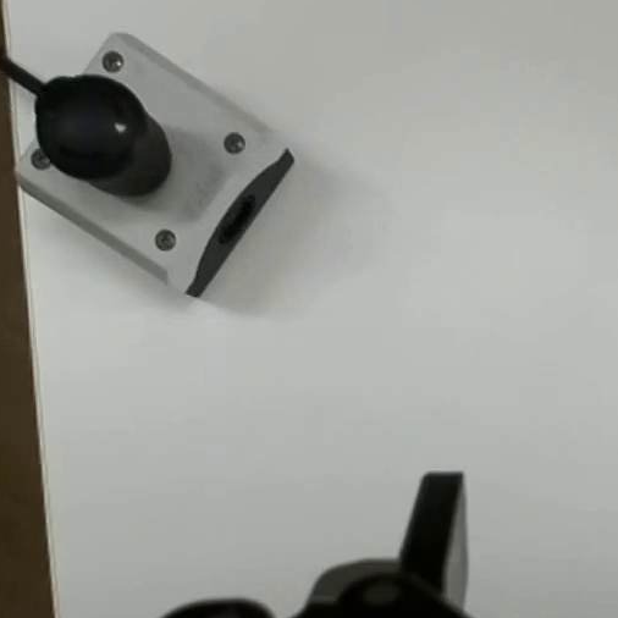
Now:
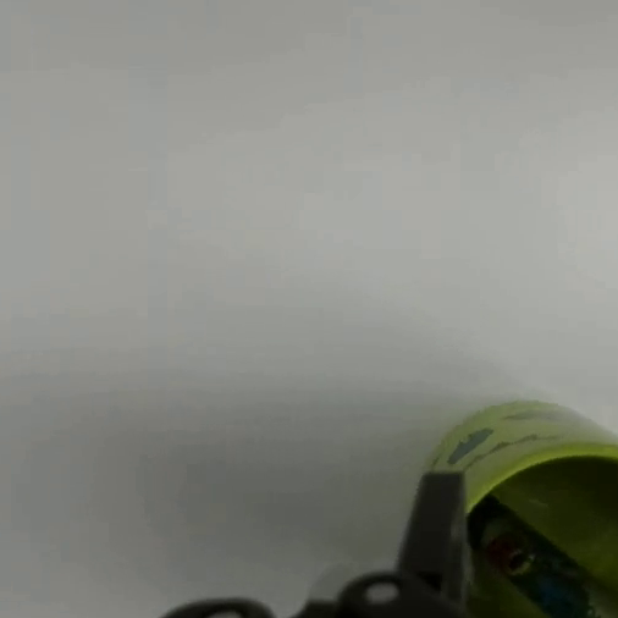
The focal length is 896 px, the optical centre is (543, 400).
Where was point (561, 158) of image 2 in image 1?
out of view
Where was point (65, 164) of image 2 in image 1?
[614, 558]
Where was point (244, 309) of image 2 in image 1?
out of view
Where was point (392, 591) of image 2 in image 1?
on the gripper
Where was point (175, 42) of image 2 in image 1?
out of view
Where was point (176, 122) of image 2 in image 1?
out of view
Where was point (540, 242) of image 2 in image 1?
out of view
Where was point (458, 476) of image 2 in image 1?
on the gripper
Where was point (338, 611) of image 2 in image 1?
on the gripper
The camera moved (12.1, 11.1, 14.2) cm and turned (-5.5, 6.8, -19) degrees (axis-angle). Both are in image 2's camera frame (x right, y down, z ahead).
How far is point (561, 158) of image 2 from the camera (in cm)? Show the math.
Match in image 1: out of view, so can't triangulate
Estimated depth ≈ 32.3 cm
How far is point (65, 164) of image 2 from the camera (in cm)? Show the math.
Match in image 1: (614, 558)
Lens distortion: small
With the camera's turn undone = (614, 558) rotated by (5.5, -6.8, 19) degrees = (469, 469)
Disparity in x = 469 − 65 = 404 px
Pixels from centre = 469 − 543 = -74 px
Depth = (focal length × move right − pixels from centre × move ahead) / disparity = (896 × 12.1 − (-74) × 14.2) / 404 = (10841.6 − (-1050.8)) / 404 = 11892.4 / 404 = 29.4 cm
